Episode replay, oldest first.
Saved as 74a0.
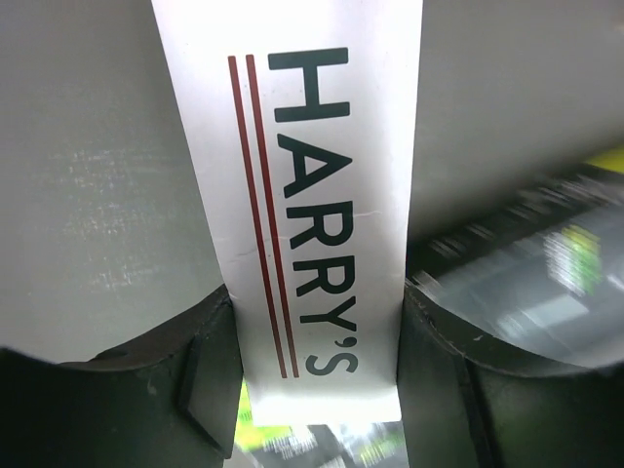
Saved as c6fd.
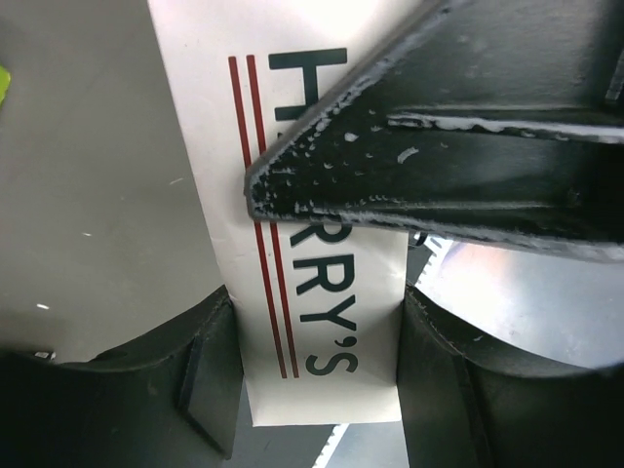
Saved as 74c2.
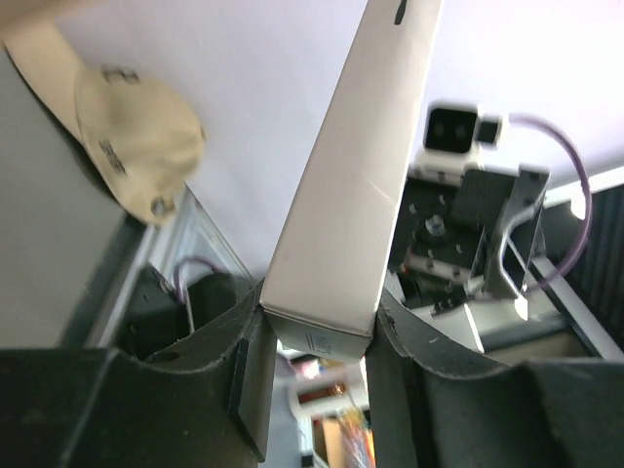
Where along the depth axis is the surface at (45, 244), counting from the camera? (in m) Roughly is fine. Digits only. 0.34
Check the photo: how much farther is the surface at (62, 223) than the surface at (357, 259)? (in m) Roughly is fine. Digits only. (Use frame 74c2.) 0.26
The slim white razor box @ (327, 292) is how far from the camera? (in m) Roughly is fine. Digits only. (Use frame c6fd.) 0.11
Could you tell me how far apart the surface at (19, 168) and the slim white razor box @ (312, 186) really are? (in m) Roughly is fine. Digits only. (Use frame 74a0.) 0.18
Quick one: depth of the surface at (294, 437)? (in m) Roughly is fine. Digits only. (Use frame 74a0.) 0.22
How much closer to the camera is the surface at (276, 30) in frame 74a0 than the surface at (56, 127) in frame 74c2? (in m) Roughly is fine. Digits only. 0.32
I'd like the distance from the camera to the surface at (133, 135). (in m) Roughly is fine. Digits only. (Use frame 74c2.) 0.44
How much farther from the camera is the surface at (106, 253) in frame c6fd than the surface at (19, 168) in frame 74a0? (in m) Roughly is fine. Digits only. 0.11
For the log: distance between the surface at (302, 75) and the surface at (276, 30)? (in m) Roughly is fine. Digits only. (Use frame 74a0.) 0.01
